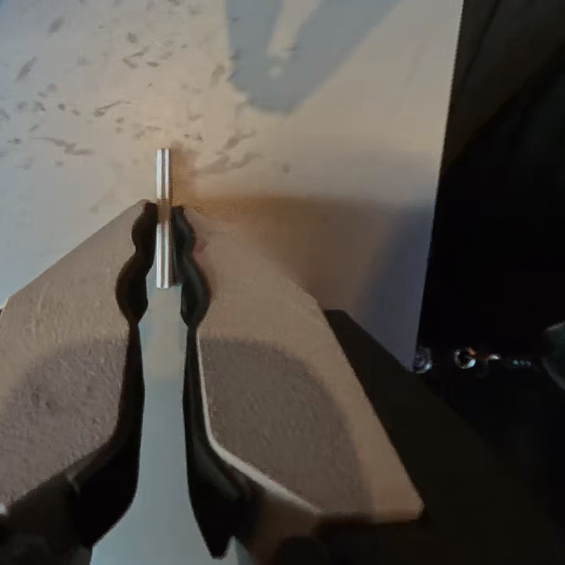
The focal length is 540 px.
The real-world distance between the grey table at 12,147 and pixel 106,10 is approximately 2 in.
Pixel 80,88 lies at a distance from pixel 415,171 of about 4 in.
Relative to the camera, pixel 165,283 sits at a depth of 6 in.
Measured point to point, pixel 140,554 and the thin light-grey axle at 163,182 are 4 in apart.
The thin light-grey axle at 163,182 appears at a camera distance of 6 in.
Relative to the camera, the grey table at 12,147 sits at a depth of 6 in.
